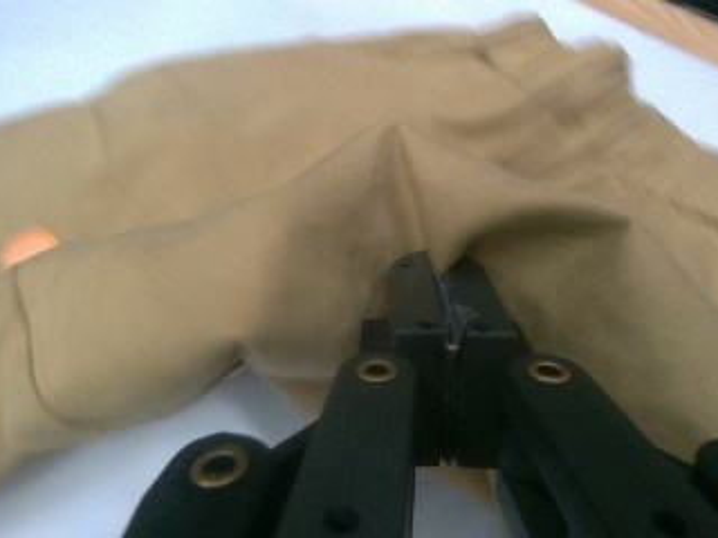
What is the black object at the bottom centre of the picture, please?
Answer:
A robot gripper
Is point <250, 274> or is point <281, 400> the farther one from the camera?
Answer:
point <281, 400>
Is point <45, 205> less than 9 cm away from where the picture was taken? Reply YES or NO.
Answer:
NO
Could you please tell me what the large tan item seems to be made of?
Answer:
Woven fabric, possibly cotton
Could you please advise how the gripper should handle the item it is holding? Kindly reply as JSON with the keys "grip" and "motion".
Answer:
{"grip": "pinch a fold firmly but without excessive force", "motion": "lift slowly and avoid sudden tugs or snags"}
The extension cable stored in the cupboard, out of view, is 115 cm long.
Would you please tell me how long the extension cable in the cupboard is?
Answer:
115 cm
